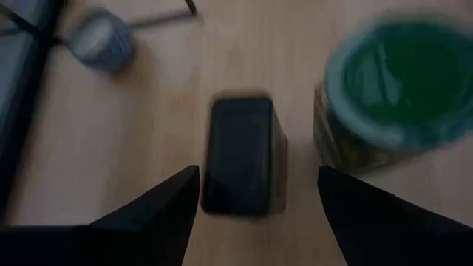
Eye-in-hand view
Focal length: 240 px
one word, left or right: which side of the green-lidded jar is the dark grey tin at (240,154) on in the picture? Left.
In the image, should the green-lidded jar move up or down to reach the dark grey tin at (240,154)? Down.
